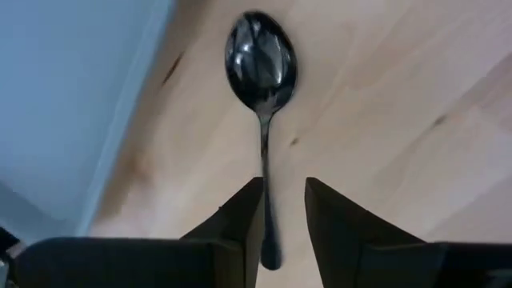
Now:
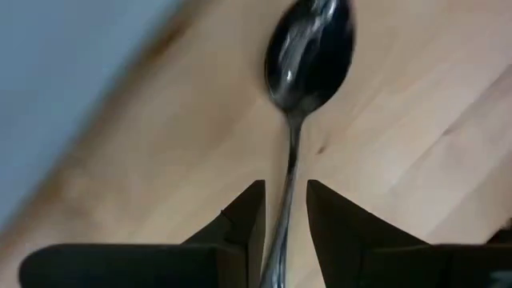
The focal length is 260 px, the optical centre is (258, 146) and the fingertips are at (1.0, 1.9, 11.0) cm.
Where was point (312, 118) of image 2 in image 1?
[281, 114]
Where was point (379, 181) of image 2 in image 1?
[360, 169]
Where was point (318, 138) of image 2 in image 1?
[290, 130]
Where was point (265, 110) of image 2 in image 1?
[242, 110]
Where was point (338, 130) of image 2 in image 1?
[309, 123]
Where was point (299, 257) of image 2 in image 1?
[290, 227]
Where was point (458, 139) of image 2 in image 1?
[457, 128]
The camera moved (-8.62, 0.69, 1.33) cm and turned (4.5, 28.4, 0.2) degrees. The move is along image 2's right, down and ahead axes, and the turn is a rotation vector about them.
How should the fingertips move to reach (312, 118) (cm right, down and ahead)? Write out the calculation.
Same point in image 1: (281, 114)
Lens distortion: small
Corrected for the turn = (281, 114) rotated by (-4.5, -28.4, -0.2) degrees = (146, 133)
Disparity in x = 146 − 312 = -166 px
Pixels from centre = 146 − 258 = -112 px
Depth = (focal length × move right − pixels from centre × move ahead) ÷ disparity = (260 × (-8.62) − (-112) × 1.33) ÷ (-166) = (-2241.2 − (-148.96)) ÷ (-166) = -2092.24 ÷ (-166) = 12.6 cm
Right of the camera = (x − centre x) × depth ÷ focal length = (312 − 258) × 12.6 ÷ 260 = 2.6 cm
Down from the camera = (y − centre y) × depth ÷ focal length = (118 − 146) × 12.6 ÷ 260 = -1.4 cm
Offset = (right, down, depth) − fingertips = (2.6, -1.4, 12.6) − (1.0, 1.9, 11.0) = (1.6, -3.3, 1.6) cm
Would the fingertips close on that exact spot? no
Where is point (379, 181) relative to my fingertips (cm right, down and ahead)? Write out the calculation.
Same point in image 1: (360, 169)
Lens distortion: small
Corrected for the turn = (360, 169) rotated by (-4.5, -28.4, -0.2) degrees = (227, 188)
Disparity in x = 227 − 379 = -152 px
Pixels from centre = 227 − 258 = -31 px
Depth = (focal length × move right − pixels from centre × move ahead) ÷ disparity = (260 × (-8.62) − (-31) × 1.33) ÷ (-152) = (-2241.2 − (-41.23)) ÷ (-152) = -2199.97 ÷ (-152) = 14.5 cm
Right of the camera = (x − centre x) × depth ÷ focal length = (379 − 258) × 14.5 ÷ 260 = 6.7 cm
Down from the camera = (y − centre y) × depth ÷ focal length = (181 − 146) × 14.5 ÷ 260 = 2.0 cm
Offset = (right, down, depth) − fingertips = (6.7, 2.0, 14.5) − (1.0, 1.9, 11.0) = (5.7, 0.1, 3.5) cm
Would the fingertips close on that exact spot? no
